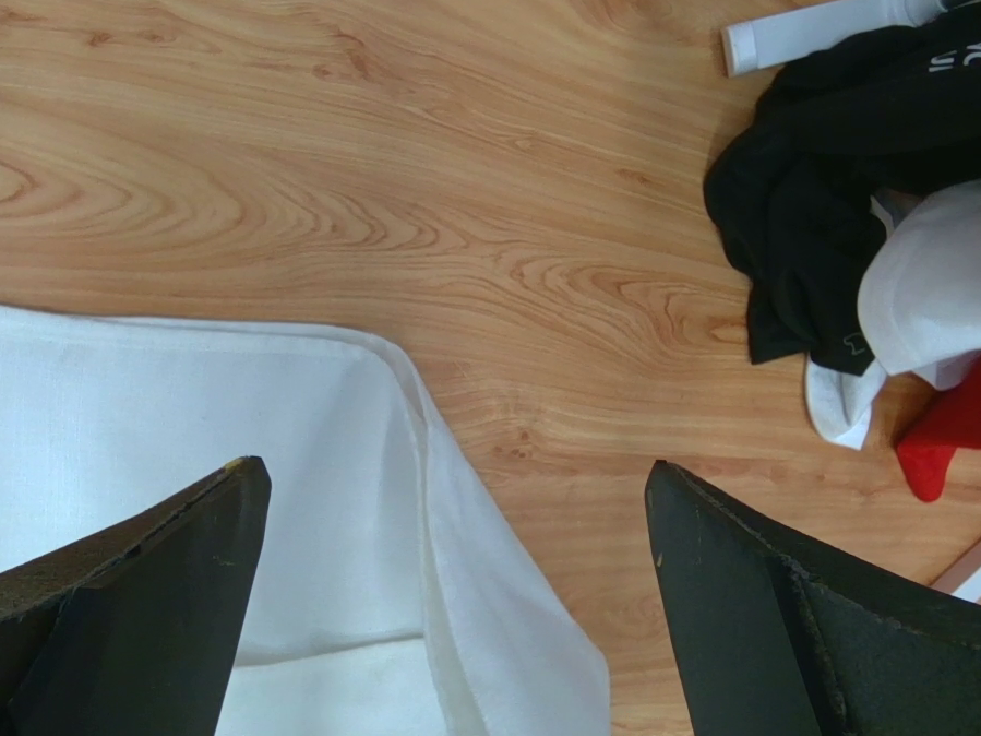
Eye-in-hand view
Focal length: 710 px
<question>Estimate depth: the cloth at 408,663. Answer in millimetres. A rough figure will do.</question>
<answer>394 mm</answer>
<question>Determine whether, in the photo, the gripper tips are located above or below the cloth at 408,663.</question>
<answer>above</answer>
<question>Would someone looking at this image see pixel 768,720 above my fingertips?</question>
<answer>no</answer>
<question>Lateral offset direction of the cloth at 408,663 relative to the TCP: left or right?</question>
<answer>left</answer>
